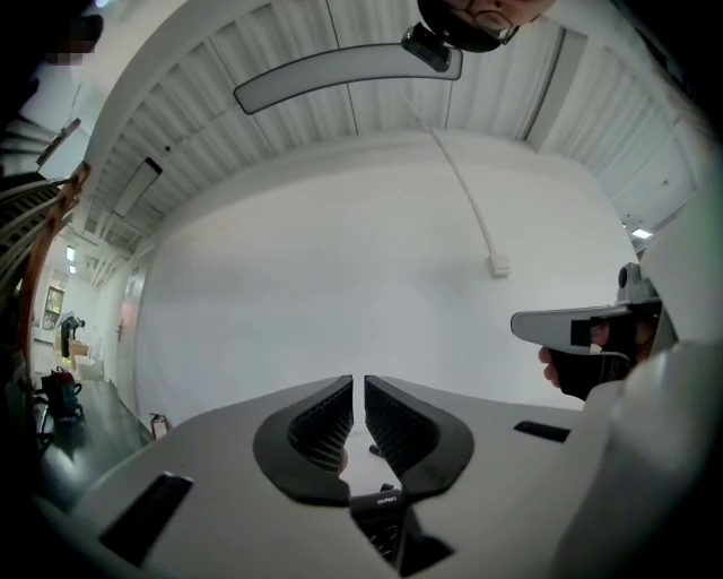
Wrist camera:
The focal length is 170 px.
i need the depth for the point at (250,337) ~701 mm.
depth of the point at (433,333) ~585 mm.
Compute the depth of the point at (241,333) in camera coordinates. ~716 mm.
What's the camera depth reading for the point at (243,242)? ~881 mm.
